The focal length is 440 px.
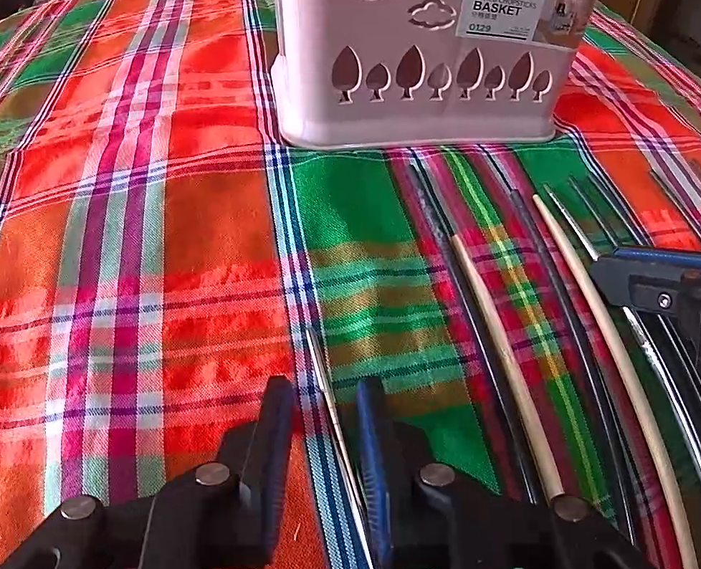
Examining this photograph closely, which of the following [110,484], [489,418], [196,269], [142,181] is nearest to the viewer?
[110,484]

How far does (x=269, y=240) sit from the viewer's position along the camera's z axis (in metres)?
0.157

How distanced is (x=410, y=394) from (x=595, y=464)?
0.218 feet

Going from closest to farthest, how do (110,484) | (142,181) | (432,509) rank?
(432,509)
(110,484)
(142,181)

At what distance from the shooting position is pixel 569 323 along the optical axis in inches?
5.71

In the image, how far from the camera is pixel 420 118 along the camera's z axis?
0.190 meters

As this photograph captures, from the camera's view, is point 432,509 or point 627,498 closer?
point 432,509

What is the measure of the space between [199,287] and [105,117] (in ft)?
0.425

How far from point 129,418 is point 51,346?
0.137 feet

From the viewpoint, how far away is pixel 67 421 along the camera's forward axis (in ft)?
0.368

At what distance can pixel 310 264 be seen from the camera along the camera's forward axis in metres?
0.152

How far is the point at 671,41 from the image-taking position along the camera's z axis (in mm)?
2198

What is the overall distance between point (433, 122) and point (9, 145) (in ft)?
0.755

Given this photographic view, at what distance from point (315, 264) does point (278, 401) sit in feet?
0.197

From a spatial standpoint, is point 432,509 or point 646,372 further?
point 646,372

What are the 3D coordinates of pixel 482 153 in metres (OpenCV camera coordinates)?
(0.062, -0.061, 0.195)

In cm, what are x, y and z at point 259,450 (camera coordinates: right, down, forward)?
(-1.8, 3.4, 8.5)

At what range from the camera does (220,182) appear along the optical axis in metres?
0.171

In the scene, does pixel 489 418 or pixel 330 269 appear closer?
pixel 489 418

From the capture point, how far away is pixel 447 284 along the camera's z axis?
6.04 inches

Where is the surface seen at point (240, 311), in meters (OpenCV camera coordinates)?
(-0.036, 0.009, 0.141)

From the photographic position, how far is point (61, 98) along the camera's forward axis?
8.29 inches

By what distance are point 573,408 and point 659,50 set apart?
0.448 m
